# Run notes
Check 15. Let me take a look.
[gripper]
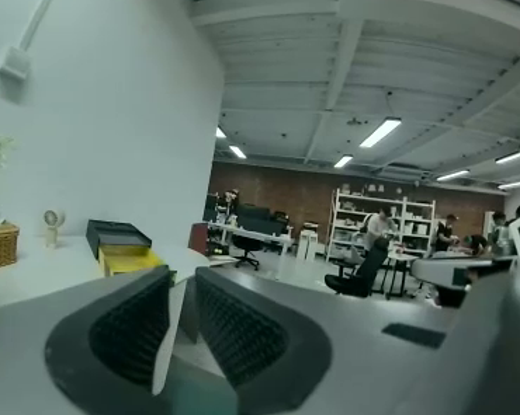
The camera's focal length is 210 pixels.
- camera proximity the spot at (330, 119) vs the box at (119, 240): box at (119, 240)
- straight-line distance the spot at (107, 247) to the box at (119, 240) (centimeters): 6.9
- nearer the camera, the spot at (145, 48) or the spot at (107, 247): spot at (107, 247)
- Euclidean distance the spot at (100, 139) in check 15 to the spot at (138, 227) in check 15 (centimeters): 62.2
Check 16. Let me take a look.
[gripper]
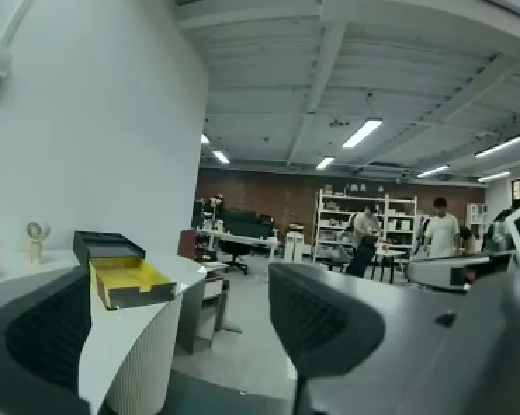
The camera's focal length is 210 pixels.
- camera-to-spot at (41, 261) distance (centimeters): 45.2
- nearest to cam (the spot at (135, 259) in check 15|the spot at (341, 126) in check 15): spot at (135, 259) in check 15
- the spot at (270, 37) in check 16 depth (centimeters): 173.5
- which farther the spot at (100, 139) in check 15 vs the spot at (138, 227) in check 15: spot at (138, 227) in check 15
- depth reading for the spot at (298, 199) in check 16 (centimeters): 586.1
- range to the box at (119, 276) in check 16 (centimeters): 57.5
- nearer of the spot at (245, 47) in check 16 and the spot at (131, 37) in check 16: spot at (131, 37) in check 16
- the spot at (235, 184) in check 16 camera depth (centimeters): 556.8
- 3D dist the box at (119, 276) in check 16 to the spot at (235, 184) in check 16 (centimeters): 506.7
